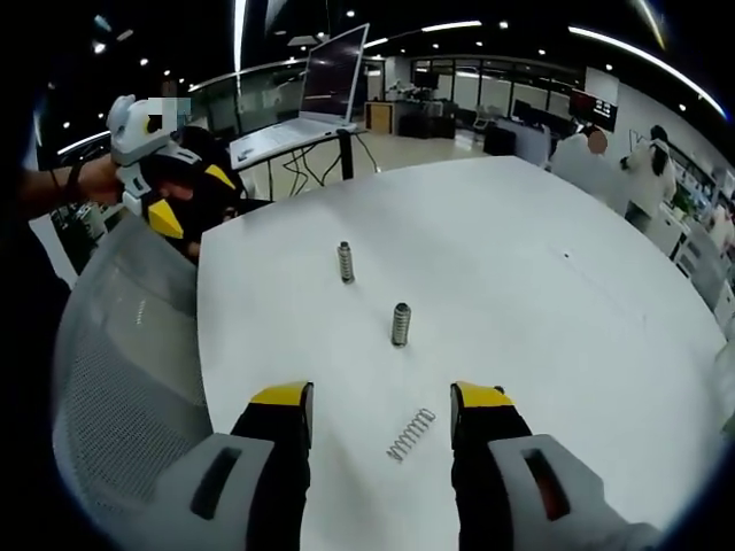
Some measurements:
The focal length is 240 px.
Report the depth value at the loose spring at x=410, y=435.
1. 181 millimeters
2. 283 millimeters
1
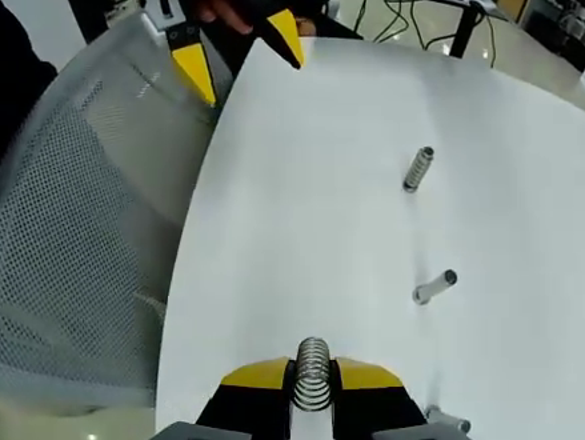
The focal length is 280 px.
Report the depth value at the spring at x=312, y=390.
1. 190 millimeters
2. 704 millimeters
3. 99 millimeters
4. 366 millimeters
3
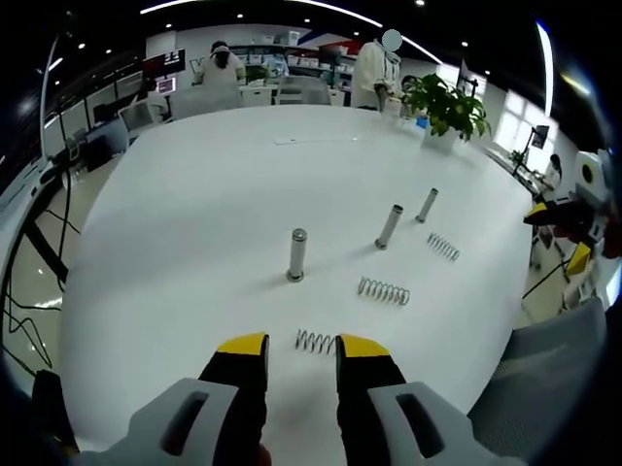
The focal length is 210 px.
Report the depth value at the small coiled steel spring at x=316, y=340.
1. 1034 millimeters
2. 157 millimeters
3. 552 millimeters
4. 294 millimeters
2
